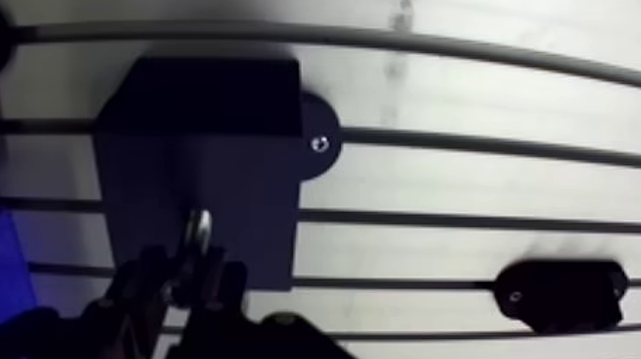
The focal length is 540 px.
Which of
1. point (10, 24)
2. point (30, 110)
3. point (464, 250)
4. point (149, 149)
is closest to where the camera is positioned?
point (149, 149)

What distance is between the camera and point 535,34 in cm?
23.7

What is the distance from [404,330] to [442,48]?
0.623 ft

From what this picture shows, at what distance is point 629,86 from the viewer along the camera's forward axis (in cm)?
25.5

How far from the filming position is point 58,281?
30.7cm

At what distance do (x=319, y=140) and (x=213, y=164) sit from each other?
0.08 metres

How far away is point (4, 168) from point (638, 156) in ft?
1.21

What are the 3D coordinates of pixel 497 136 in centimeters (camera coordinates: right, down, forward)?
(9.1, -2.3, 26.7)

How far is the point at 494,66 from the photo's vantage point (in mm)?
246

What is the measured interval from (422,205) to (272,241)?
11.4 cm

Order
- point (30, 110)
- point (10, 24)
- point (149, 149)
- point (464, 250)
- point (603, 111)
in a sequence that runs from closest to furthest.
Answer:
point (149, 149), point (10, 24), point (30, 110), point (603, 111), point (464, 250)

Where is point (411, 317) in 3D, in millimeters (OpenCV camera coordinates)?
(60, 89, 340)

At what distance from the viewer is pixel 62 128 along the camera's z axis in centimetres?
25.4

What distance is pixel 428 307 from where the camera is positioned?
335 mm

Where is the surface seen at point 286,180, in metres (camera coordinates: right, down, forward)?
(-0.012, 0.000, 0.188)

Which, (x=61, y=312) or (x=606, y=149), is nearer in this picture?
(x=606, y=149)

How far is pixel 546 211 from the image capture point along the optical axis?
29.7 centimetres

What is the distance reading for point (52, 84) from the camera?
23.6 centimetres

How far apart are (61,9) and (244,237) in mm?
135

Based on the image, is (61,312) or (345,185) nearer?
(345,185)

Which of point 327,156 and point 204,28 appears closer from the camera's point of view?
point 204,28

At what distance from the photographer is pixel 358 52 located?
0.785 feet
